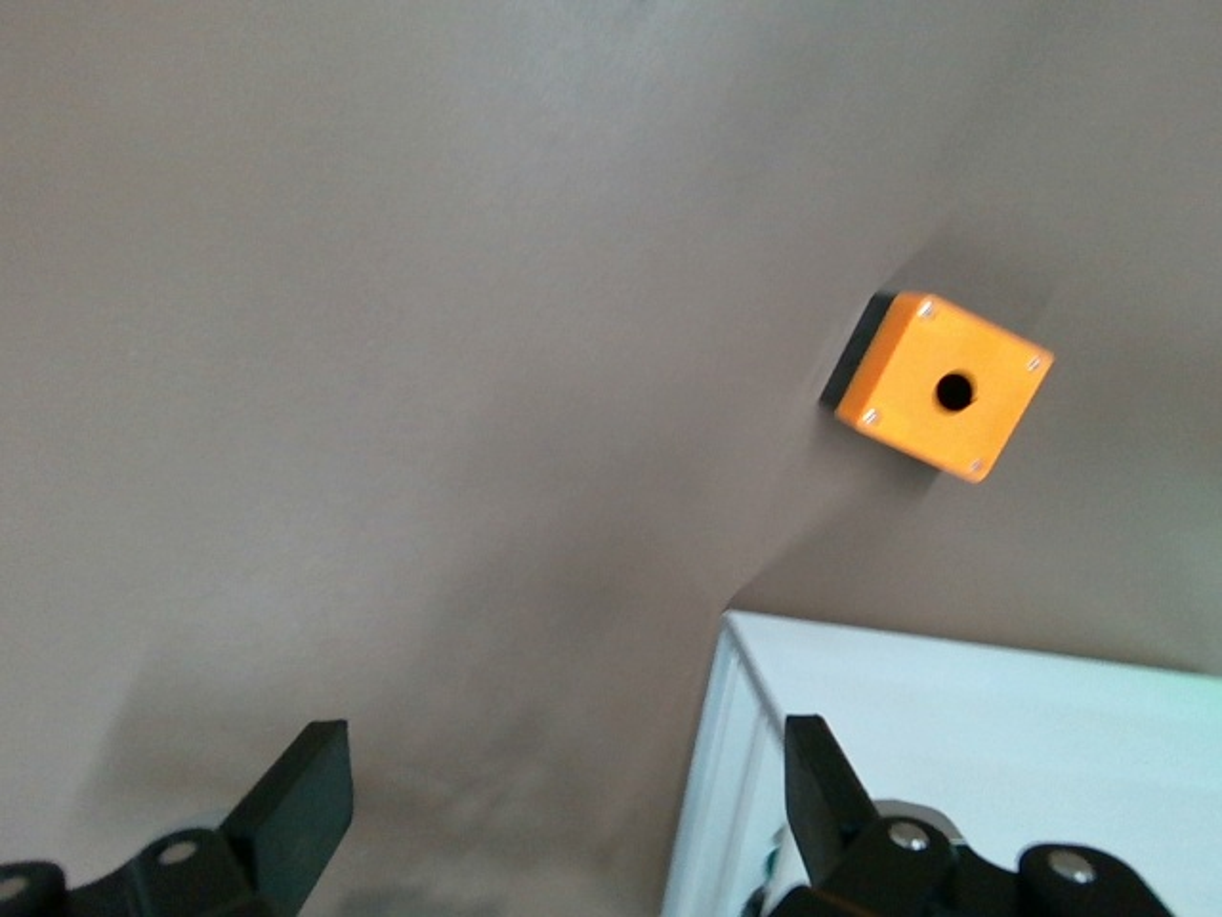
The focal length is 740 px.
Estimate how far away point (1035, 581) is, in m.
0.468
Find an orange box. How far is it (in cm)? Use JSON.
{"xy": [930, 381], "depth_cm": 36.6}
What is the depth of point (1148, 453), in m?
0.449
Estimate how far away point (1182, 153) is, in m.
0.404
